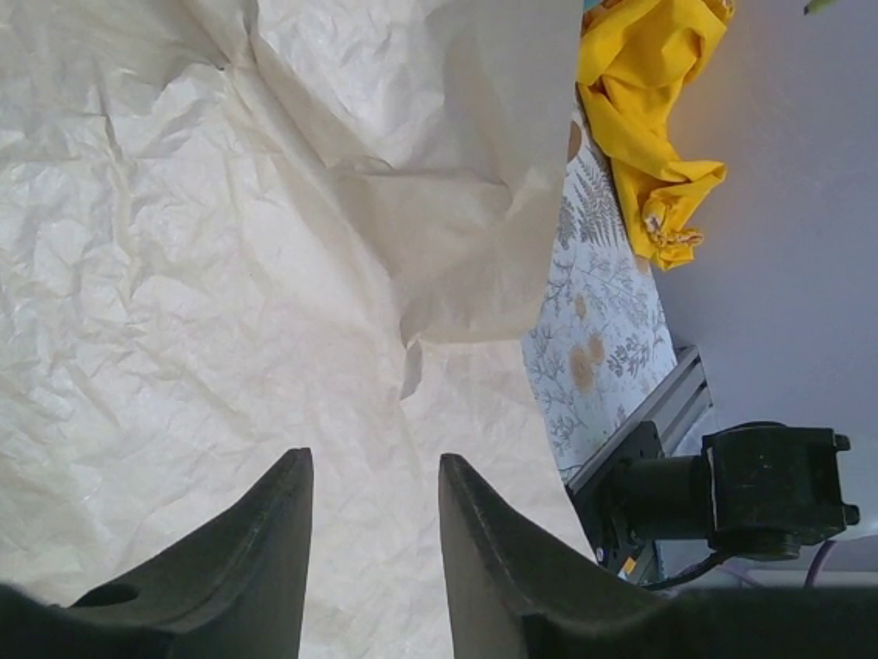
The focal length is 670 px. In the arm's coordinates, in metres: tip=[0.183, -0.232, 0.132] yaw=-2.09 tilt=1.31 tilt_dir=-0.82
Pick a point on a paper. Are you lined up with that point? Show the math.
Paper: pixel (140, 237)
Where the gripper would land if lowered straight down: (117, 505)
Gap right in the image ≈ -0.007 m (measured parallel to the ground, though from here the point appears right of the landing spot)
Gap up in the image ≈ 0.099 m
Image right, in the arm's axes = (cos(yaw), sin(yaw)) = (cos(-2.09), sin(-2.09)) = (-0.496, -0.868)
Image up, in the arm's axes = (-sin(yaw), cos(yaw)) = (0.868, -0.496)
Move = gap right · image right + gap up · image up = -0.007 · (-0.496, -0.868) + 0.099 · (0.868, -0.496) = (0.089, -0.043) m
Target = tip + move = (0.183, -0.232) + (0.089, -0.043) = (0.272, -0.275) m
Length of the move = √(0.089² + (-0.043)²) = 0.099 m
Lined up (within 0.02 m)? 0.099 ≥ 0.02, so no
